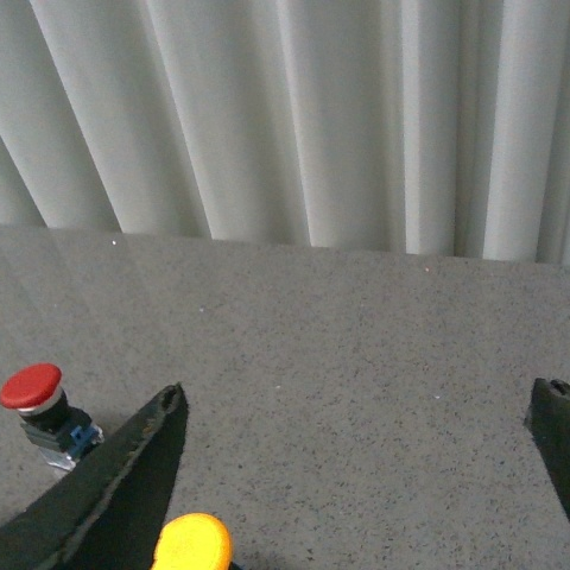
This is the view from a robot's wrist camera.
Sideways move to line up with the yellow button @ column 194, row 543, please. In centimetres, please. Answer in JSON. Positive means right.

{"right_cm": -5.6}

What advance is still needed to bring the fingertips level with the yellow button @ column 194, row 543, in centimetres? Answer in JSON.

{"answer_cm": 4.6}

